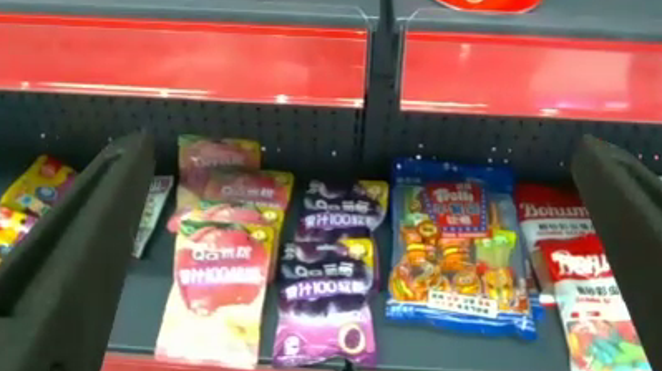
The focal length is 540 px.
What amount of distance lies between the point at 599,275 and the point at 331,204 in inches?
12.84

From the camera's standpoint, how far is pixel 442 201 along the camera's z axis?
2.222ft

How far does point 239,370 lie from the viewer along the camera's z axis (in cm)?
57.1

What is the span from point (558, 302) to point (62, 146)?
0.678 meters

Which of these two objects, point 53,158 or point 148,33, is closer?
point 148,33

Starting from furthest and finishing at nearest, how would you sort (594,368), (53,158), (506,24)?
1. (53,158)
2. (594,368)
3. (506,24)

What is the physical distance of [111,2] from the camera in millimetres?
272

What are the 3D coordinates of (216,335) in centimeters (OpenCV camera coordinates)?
(-12.4, 16.3, 58.1)

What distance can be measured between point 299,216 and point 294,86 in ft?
1.423

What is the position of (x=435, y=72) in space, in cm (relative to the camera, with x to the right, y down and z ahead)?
(5.2, -5.6, 26.5)

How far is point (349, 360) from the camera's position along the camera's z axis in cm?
56.9

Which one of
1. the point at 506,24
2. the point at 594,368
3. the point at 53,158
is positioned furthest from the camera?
the point at 53,158

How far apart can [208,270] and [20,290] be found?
54.0 centimetres

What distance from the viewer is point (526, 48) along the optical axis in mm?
257

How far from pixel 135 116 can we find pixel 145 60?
462 mm

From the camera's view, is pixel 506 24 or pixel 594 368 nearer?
pixel 506 24

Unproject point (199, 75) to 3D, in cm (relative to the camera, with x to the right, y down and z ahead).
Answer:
(-6.7, -5.6, 27.3)

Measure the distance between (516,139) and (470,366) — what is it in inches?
12.00

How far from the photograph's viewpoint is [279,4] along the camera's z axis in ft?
0.881

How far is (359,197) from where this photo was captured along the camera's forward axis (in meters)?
0.704

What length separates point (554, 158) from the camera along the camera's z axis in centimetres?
73.2

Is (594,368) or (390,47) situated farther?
(594,368)

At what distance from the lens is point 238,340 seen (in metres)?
0.580
